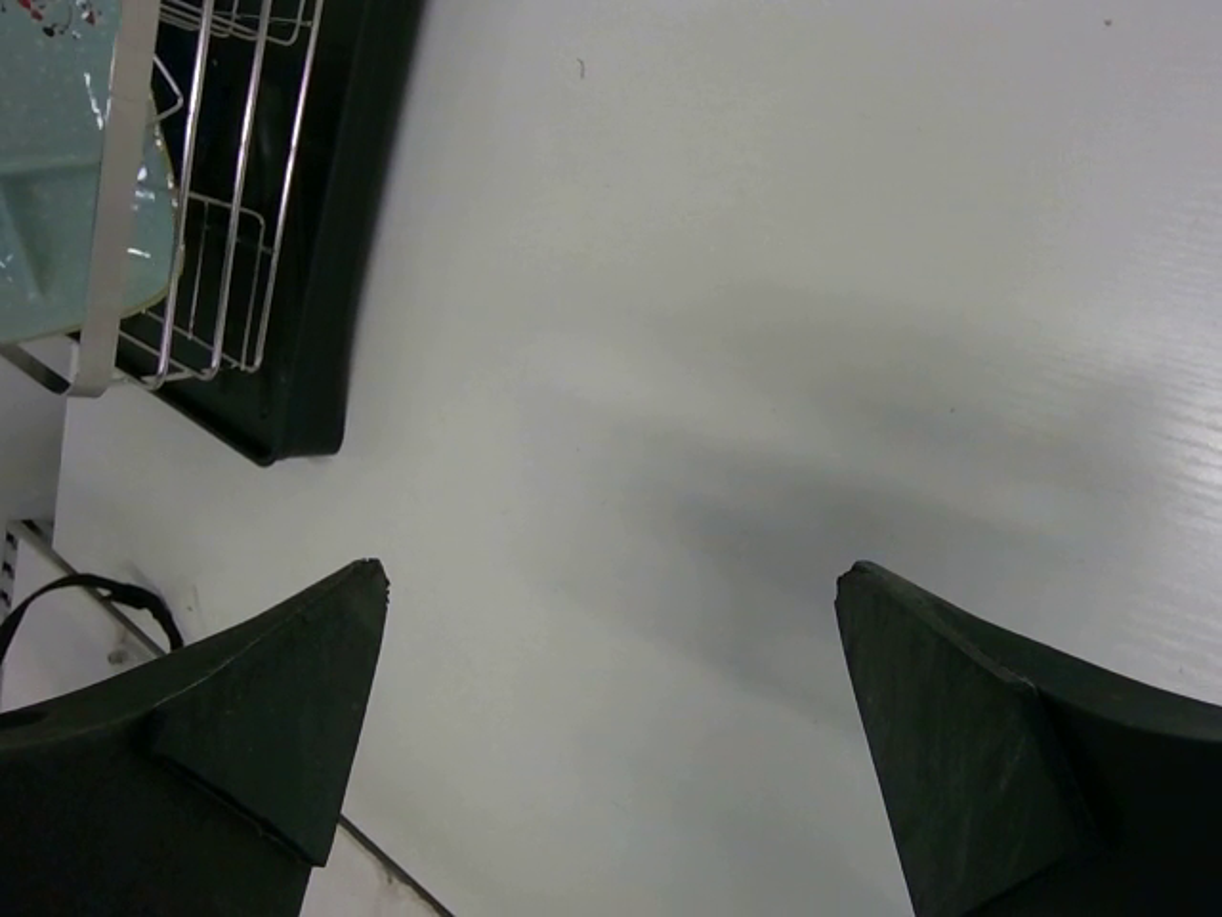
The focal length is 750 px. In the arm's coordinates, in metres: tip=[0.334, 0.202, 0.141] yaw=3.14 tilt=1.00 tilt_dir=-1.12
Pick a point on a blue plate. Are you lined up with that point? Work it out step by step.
Blue plate: pixel (58, 42)
Spot straight below the gripper: (848, 526)
Gap right in the picture ≈ -0.281 m
Gap up in the picture ≈ 0.200 m
Picture right, in the arm's axes = (cos(yaw), sin(yaw)) = (cos(3.14), sin(3.14)) = (-1.000, 0.002)
Picture up, in the arm's axes = (-sin(yaw), cos(yaw)) = (-0.002, -1.000)
Move = gap right × picture right + gap up × picture up = -0.281 × (-1.000, 0.002) + 0.200 × (-0.002, -1.000) = (0.281, -0.201) m
Goal = tip + move = (0.334, 0.202) + (0.281, -0.201) = (0.615, 0.001) m
Length of the move = √(0.281² + (-0.201)²) = 0.345 m
Lined up (within 0.02 m)? 0.345 ≥ 0.02, so no
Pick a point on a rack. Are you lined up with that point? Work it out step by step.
Rack: pixel (218, 329)
Spot straight below the gripper: (848, 526)
Gap right in the picture ≈ -0.278 m
Gap up in the picture ≈ 0.091 m
Picture right, in the arm's axes = (cos(yaw), sin(yaw)) = (cos(3.14), sin(3.14)) = (-1.000, 0.002)
Picture up, in the arm's axes = (-sin(yaw), cos(yaw)) = (-0.002, -1.000)
Move = gap right × picture right + gap up × picture up = -0.278 × (-1.000, 0.002) + 0.091 × (-0.002, -1.000) = (0.278, -0.092) m
Goal = tip + move = (0.334, 0.202) + (0.278, -0.092) = (0.612, 0.110) m
Length of the move = √(0.278² + (-0.092)²) = 0.293 m
Lined up (within 0.02 m)? 0.293 ≥ 0.02, so no
